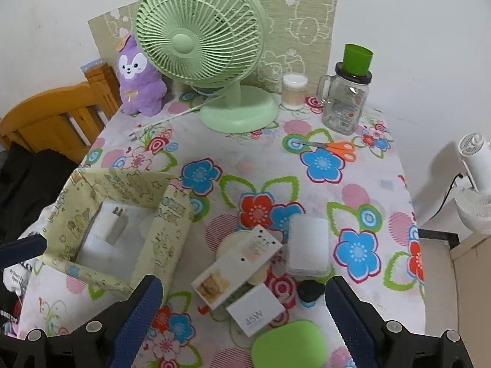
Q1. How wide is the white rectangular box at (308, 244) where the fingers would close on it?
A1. Roughly 6.0 cm.

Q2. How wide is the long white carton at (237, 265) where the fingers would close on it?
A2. Roughly 4.3 cm.

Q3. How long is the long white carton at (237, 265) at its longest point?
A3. Around 12.0 cm long.

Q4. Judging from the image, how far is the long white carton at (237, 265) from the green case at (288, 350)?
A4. I get 12.7 cm.

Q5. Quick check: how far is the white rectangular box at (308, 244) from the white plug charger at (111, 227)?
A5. Looks like 29.1 cm.

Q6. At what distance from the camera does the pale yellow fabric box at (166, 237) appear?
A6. The depth is 26.3 cm.

